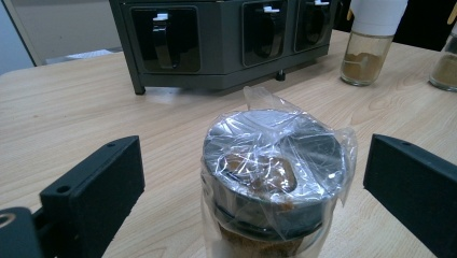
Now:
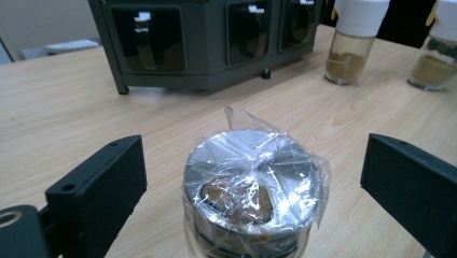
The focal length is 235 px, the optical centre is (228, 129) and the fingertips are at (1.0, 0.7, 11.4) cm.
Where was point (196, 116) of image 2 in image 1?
[211, 115]
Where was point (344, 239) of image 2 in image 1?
[366, 237]
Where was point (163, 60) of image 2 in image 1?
[179, 60]
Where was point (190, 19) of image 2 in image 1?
[206, 18]
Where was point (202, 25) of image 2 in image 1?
[217, 24]
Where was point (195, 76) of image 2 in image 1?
[210, 76]
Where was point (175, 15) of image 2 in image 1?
[192, 15]
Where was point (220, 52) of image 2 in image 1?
[235, 51]
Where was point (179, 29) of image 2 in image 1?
[195, 28]
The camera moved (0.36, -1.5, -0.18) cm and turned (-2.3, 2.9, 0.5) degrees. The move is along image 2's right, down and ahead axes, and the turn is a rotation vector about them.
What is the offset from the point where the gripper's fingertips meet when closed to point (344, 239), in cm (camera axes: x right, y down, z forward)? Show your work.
Match in image 1: (366, 237)
Lens distortion: small
With the camera's turn undone = (366, 237) rotated by (2.3, -2.9, -0.5) degrees = (349, 222)
Shift in y = 222 - 239 = -17 px
Pixels from centre = 222 - 129 = 93 px
Depth = (focal length * move down - pixels from centre * move ahead) / shift = (235 * (-1.5) - 93 * (-0.18)) / (-17) = (-352.5 - (-16.74)) / (-17) = -335.76 / (-17) = 19.8 cm
Right of the camera = (x - centre x) * depth / focal length = (344 - 228) * 19.8 / 235 = 9.8 cm
Down from the camera = (y - centre y) * depth / focal length = (239 - 129) * 19.8 / 235 = 9.3 cm
Offset = (right, down, depth) - fingertips = (9.8, 9.3, 19.8) - (1.0, 0.7, 11.4) = (8.8, 8.6, 8.4) cm
If I closed now, would that point be between the fingertips? no
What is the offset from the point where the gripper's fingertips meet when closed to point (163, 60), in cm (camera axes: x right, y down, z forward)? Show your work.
Match in image 1: (179, 60)
Lens distortion: small
With the camera's turn undone = (179, 60) rotated by (2.3, -2.9, -0.5) degrees = (165, 49)
Shift in y = 49 - 60 = -11 px
Pixels from centre = 49 - 129 = -80 px
Depth = (focal length * move down - pixels from centre * move ahead) / shift = (235 * (-1.5) - (-80) * (-0.18)) / (-11) = (-352.5 - 14.4) / (-11) = -366.9 / (-11) = 33.4 cm
Right of the camera = (x - centre x) * depth / focal length = (163 - 228) * 33.4 / 235 = -9.2 cm
Down from the camera = (y - centre y) * depth / focal length = (60 - 129) * 33.4 / 235 = -9.8 cm
Offset = (right, down, depth) - fingertips = (-9.2, -9.8, 33.4) - (1.0, 0.7, 11.4) = (-10.2, -10.5, 22.0) cm
If I closed now, would that point be between the fingertips? no
